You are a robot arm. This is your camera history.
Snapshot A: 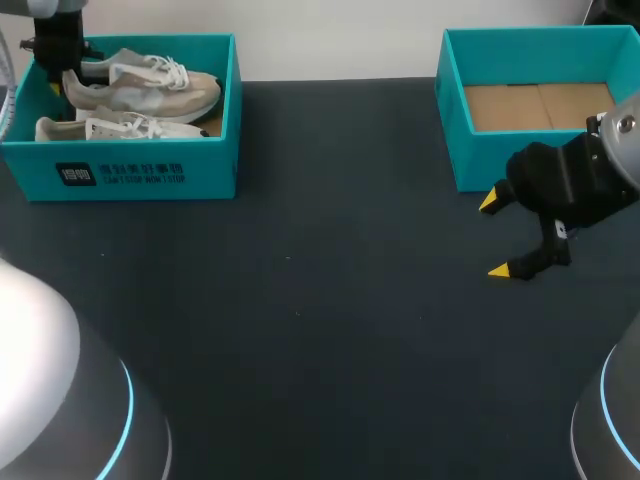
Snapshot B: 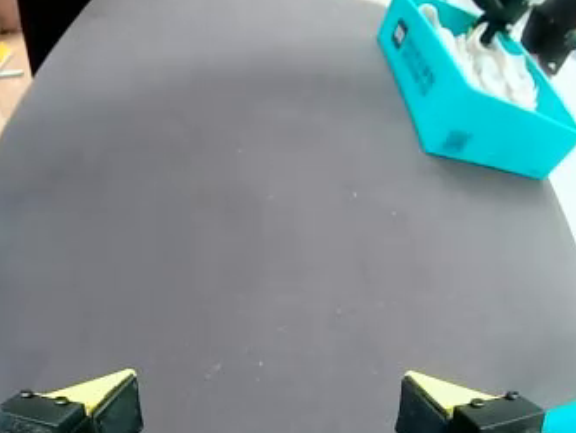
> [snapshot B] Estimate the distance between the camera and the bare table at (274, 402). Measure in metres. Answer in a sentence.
It's about 0.305m away.
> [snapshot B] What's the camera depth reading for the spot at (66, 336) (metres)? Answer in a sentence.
I'd say 0.292m.
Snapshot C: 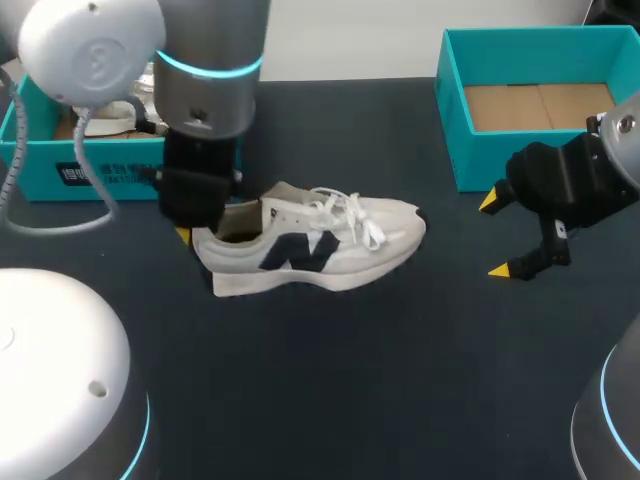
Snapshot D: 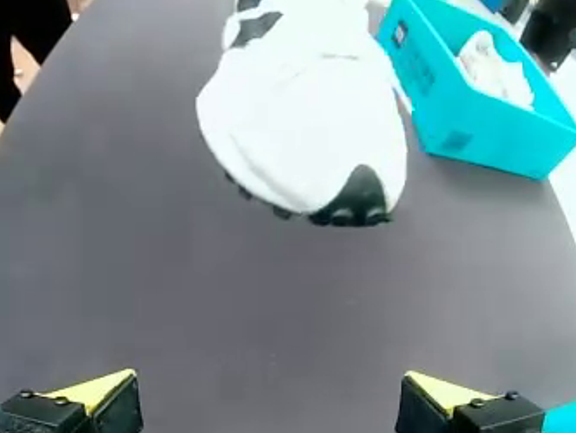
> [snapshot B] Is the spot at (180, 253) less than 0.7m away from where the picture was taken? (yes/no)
Yes.
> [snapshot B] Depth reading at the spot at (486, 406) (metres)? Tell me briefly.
Estimated at 0.071m.
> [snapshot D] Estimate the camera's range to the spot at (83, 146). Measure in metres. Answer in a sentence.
The camera is 0.417m from the spot at (83, 146).
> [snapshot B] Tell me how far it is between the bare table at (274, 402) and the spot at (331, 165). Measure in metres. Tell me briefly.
Approximately 0.303m.
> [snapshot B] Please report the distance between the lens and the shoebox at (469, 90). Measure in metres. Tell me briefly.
Depth: 0.432m.
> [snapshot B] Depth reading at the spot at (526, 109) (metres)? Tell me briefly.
Approximately 0.449m.
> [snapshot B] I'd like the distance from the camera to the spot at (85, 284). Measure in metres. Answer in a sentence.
The spot at (85, 284) sits about 0.325m away.
